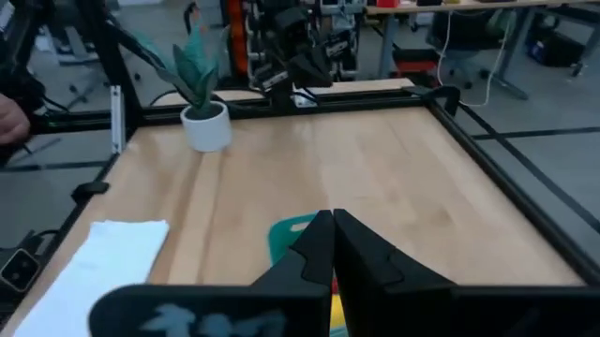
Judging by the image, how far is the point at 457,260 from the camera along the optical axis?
41.7 centimetres

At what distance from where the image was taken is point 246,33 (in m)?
2.365

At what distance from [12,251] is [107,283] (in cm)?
12.8

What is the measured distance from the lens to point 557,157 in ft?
6.338

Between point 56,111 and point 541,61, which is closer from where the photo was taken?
point 56,111

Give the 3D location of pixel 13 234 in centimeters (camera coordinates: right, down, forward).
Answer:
(-144.5, 32.5, 150.8)

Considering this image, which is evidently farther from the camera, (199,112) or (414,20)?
(414,20)

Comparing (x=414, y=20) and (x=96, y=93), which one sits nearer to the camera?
(x=96, y=93)

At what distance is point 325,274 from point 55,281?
491 millimetres

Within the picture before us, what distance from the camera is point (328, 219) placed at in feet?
0.305

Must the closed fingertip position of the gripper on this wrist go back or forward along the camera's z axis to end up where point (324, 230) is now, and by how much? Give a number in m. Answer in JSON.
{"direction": "back", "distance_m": 0.025}

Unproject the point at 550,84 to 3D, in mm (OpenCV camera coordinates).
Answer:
(2277, -778, 2742)

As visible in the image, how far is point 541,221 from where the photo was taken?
1.468 feet

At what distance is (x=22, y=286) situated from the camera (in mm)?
393

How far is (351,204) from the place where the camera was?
508mm

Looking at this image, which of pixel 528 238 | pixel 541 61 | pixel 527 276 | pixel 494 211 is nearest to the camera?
pixel 527 276

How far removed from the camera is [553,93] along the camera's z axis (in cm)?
260.8

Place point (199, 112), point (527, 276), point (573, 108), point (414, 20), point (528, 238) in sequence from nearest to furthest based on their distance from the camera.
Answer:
1. point (527, 276)
2. point (528, 238)
3. point (199, 112)
4. point (573, 108)
5. point (414, 20)

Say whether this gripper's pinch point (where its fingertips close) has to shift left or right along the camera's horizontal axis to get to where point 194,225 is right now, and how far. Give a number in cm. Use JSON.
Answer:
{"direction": "left", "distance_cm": 18.2}

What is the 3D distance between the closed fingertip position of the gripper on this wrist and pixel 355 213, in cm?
39.5

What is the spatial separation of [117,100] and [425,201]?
2.202 ft

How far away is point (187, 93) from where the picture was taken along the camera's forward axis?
578 mm

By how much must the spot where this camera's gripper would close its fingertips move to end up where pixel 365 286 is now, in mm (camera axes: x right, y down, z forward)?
(3, 7, -44)

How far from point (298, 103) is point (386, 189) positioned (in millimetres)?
341

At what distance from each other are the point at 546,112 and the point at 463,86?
0.680 metres

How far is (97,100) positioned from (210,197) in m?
2.473

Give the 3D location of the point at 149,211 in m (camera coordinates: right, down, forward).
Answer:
(-0.258, 0.070, 0.513)
